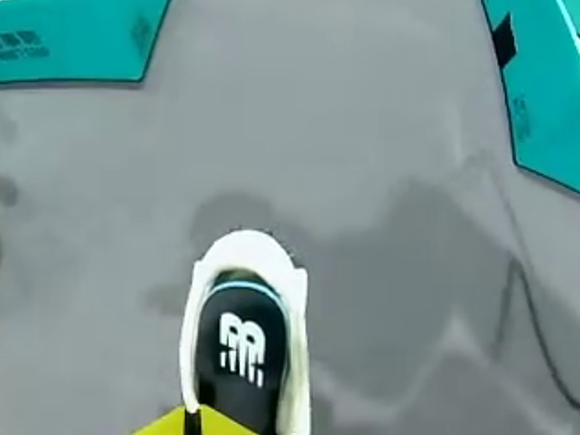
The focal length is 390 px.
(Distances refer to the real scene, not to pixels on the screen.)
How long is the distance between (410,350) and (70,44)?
0.408 m

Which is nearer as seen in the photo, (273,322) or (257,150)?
(273,322)

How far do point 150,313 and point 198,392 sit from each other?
0.300 feet

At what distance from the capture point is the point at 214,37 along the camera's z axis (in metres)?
0.374

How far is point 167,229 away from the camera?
321 mm

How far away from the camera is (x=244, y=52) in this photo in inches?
14.65

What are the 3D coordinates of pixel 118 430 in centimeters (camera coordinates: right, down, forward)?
(-14.1, 18.2, 27.1)

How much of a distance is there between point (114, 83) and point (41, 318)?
0.246 meters

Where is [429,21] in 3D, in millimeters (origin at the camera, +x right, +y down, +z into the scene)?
(181, -238, 410)

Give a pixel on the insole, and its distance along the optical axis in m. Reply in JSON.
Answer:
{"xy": [244, 348], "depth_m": 0.237}

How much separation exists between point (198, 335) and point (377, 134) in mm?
247

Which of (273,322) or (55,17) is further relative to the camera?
(55,17)

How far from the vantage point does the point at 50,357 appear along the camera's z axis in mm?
280

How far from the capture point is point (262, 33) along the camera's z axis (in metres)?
0.380

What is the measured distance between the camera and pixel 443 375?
0.315 m

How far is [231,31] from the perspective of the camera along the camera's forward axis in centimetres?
37.8

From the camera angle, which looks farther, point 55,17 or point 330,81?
point 330,81

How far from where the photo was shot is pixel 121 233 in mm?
316
